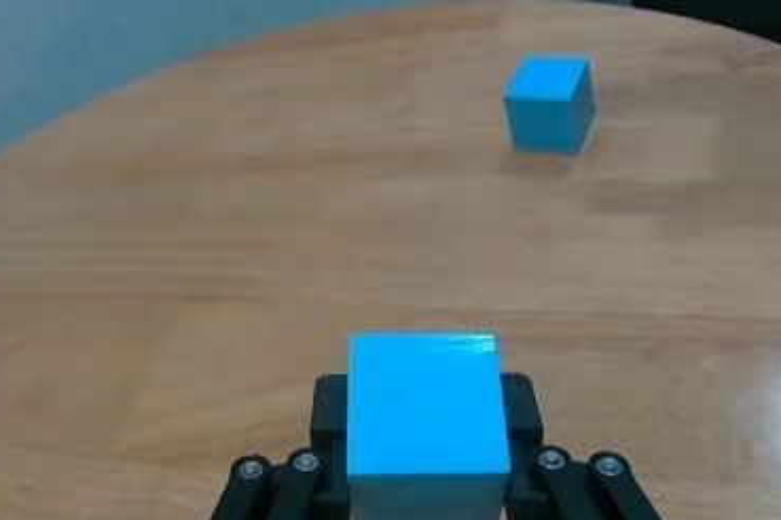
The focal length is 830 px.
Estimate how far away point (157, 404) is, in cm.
32.0
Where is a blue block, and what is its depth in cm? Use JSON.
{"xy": [426, 392], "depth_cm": 15.4}
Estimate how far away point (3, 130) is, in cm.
53.5
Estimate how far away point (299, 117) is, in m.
0.45
